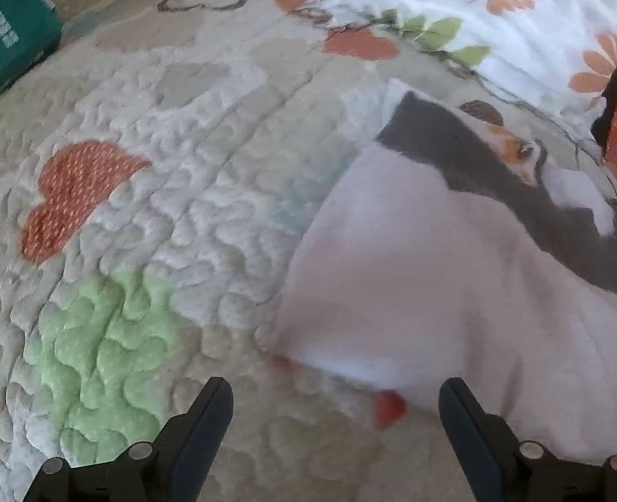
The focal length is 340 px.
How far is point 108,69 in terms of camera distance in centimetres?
22.3

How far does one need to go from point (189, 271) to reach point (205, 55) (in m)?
0.208

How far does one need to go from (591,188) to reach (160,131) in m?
0.391

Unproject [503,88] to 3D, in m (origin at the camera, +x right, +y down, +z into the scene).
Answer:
(0.234, -0.212, 0.332)

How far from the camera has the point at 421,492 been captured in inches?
4.72

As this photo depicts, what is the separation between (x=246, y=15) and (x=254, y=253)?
0.299 meters

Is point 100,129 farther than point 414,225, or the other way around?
point 100,129

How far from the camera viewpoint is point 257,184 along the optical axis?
0.660ft

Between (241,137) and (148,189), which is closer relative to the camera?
(148,189)

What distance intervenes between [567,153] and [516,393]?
13.18 inches

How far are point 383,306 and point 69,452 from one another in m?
0.166

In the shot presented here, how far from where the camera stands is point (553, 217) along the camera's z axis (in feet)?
0.723

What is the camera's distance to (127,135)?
19.5cm

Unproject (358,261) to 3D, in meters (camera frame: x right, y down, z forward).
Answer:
(0.024, 0.005, 0.158)

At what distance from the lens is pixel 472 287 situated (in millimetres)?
166

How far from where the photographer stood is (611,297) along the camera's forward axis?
0.630ft

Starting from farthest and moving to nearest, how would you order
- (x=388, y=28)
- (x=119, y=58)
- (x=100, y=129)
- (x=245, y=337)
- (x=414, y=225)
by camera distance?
1. (x=388, y=28)
2. (x=119, y=58)
3. (x=100, y=129)
4. (x=414, y=225)
5. (x=245, y=337)

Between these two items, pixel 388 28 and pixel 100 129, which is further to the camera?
pixel 388 28

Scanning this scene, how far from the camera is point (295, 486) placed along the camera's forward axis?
0.381 feet

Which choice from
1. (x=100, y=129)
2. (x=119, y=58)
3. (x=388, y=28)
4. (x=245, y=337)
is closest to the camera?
(x=245, y=337)

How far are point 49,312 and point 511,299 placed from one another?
0.834 ft

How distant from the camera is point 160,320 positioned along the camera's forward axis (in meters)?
0.142

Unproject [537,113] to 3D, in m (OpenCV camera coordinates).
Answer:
(0.285, -0.188, 0.331)
